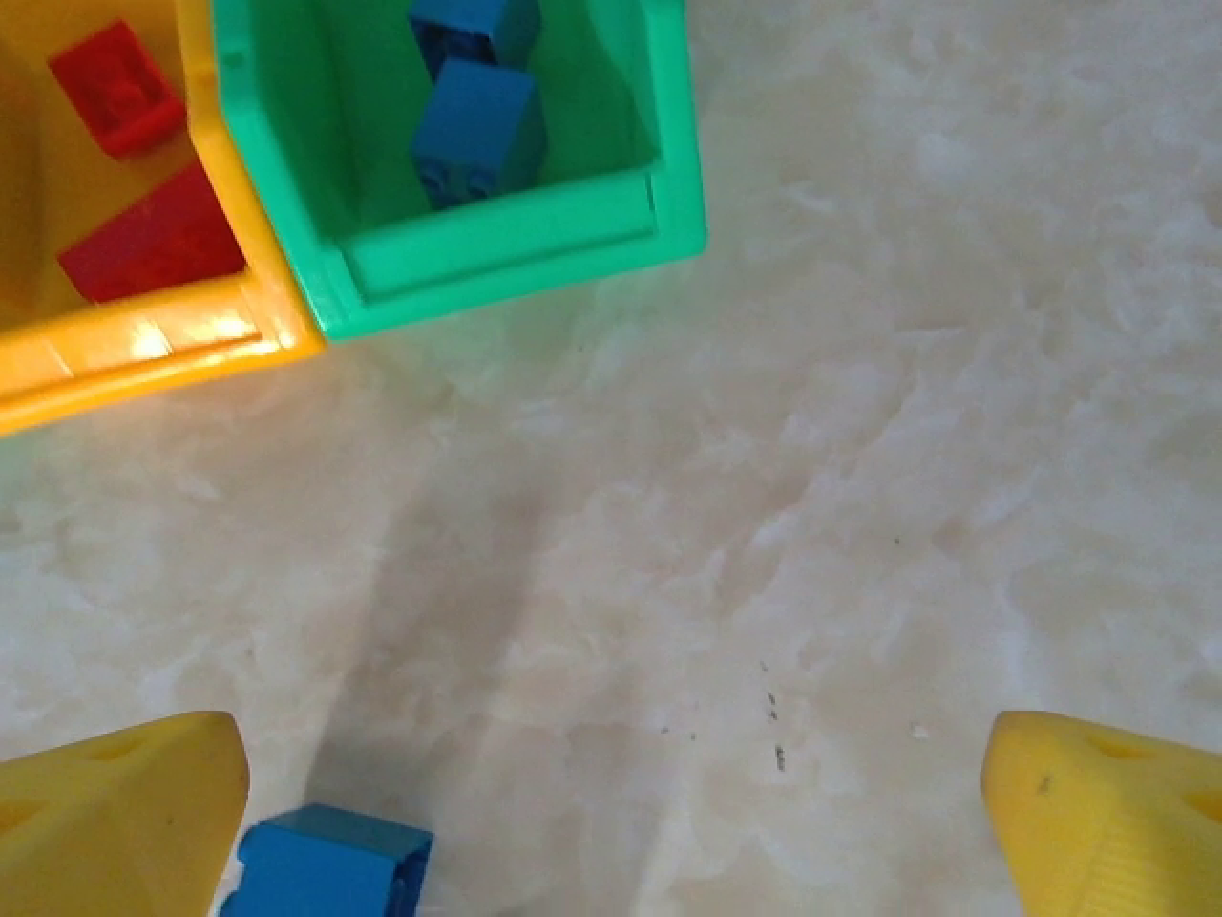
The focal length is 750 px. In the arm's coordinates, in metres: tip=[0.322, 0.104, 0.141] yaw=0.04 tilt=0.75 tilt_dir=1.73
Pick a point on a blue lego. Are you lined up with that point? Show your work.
Blue lego: at (319, 860)
Going straight down, the gripper lands at: (662, 718)
Error right in the image ~ -0.084 m
Error up in the image ~ -0.034 m
Image right, in the arm's axes = (cos(yaw), sin(yaw)) = (cos(0.04), sin(0.04)) = (0.999, 0.040)
Image up, in the arm's axes = (-sin(yaw), cos(yaw)) = (-0.040, 0.999)
Move = error right * image right + error up * image up = -0.084 * (0.999, 0.040) + (-0.034) * (-0.040, 0.999) = (-0.083, -0.037) m
Target = tip + move = (0.322, 0.104) + (-0.083, -0.037) = (0.239, 0.067) m
Distance to move = sqrt((-0.083)**2 + (-0.037)**2) = 0.091 m
Lined up (within 0.02 m)? 0.091 >= 0.02, so no
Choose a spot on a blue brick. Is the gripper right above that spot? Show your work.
Blue brick: at (468, 29)
Going straight down, the gripper lands at: (662, 718)
Error right in the image ~ -0.059 m
Error up in the image ~ 0.222 m
Image right, in the arm's axes = (cos(yaw), sin(yaw)) = (cos(0.04), sin(0.04)) = (0.999, 0.040)
Image up, in the arm's axes = (-sin(yaw), cos(yaw)) = (-0.040, 0.999)
Move = error right * image right + error up * image up = -0.059 * (0.999, 0.040) + 0.222 * (-0.040, 0.999) = (-0.068, 0.219) m
Target = tip + move = (0.322, 0.104) + (-0.068, 0.219) = (0.254, 0.323) m
Distance to move = sqrt((-0.068)**2 + 0.219**2) = 0.229 m
Lined up (within 0.02 m)? 0.229 >= 0.02, so no
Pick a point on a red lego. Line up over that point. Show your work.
Red lego: at (107, 75)
Going straight down, the gripper lands at: (662, 718)
Error right in the image ~ -0.194 m
Error up in the image ~ 0.221 m
Image right, in the arm's axes = (cos(yaw), sin(yaw)) = (cos(0.04), sin(0.04)) = (0.999, 0.040)
Image up, in the arm's axes = (-sin(yaw), cos(yaw)) = (-0.040, 0.999)
Move = error right * image right + error up * image up = -0.194 * (0.999, 0.040) + 0.221 * (-0.040, 0.999) = (-0.203, 0.213) m
Target = tip + move = (0.322, 0.104) + (-0.203, 0.213) = (0.119, 0.317) m
Distance to move = sqrt((-0.203)**2 + 0.213**2) = 0.294 m
Already lined up (within 0.02 m)? 0.294 >= 0.02, so no
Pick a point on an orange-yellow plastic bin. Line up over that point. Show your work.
Orange-yellow plastic bin: at (73, 354)
Going straight down, the gripper lands at: (662, 718)
Error right in the image ~ -0.170 m
Error up in the image ~ 0.103 m
Image right, in the arm's axes = (cos(yaw), sin(yaw)) = (cos(0.04), sin(0.04)) = (0.999, 0.040)
Image up, in the arm's axes = (-sin(yaw), cos(yaw)) = (-0.040, 0.999)
Move = error right * image right + error up * image up = -0.170 * (0.999, 0.040) + 0.103 * (-0.040, 0.999) = (-0.174, 0.096) m
Target = tip + move = (0.322, 0.104) + (-0.174, 0.096) = (0.148, 0.200) m
Distance to move = sqrt((-0.174)**2 + 0.096**2) = 0.199 m
Already lined up (within 0.02 m)? 0.199 >= 0.02, so no
